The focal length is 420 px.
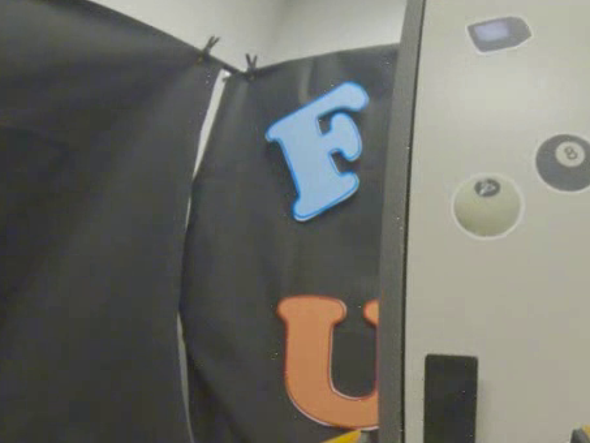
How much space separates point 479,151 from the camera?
0.286 m

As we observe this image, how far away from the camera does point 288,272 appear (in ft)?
3.476

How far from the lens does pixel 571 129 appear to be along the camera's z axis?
0.253 metres

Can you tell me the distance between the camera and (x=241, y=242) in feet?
3.796

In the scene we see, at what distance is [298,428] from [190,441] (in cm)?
38.8

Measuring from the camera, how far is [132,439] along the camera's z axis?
931mm

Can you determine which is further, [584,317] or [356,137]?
[356,137]

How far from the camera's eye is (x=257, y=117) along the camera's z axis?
129.8cm

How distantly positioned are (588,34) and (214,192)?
42.82 inches

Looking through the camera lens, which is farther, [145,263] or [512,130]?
[145,263]

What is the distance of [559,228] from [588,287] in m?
0.051

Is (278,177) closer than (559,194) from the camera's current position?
No

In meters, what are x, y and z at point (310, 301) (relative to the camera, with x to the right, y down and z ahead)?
(0.033, 0.216, 0.989)

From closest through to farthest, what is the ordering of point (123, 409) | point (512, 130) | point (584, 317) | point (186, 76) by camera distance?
1. point (584, 317)
2. point (512, 130)
3. point (123, 409)
4. point (186, 76)

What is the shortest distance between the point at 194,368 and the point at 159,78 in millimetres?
964

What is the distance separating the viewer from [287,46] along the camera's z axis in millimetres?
1844

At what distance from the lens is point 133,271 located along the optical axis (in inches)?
42.50

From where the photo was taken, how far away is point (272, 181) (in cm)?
117.7

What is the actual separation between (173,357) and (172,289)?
212 millimetres

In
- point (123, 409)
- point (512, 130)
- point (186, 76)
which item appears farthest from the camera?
point (186, 76)

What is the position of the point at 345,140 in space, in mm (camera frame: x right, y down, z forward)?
(124, -248, 1101)

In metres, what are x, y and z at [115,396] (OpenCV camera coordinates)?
(-0.529, 0.477, 0.947)

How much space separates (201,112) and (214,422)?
104.4 centimetres
